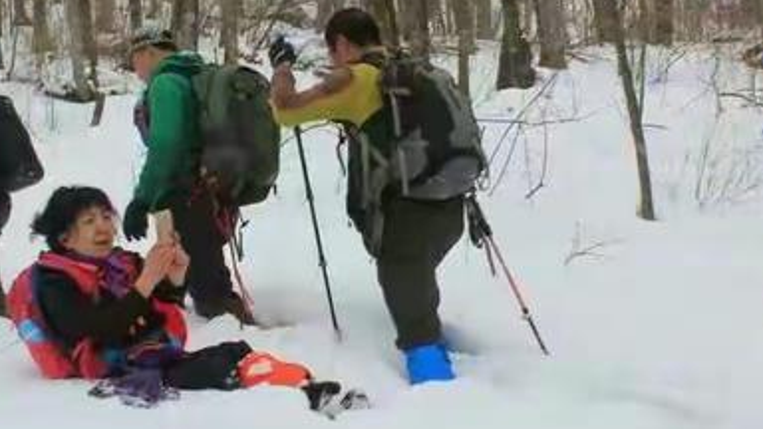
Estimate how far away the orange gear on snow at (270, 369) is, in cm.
414.1
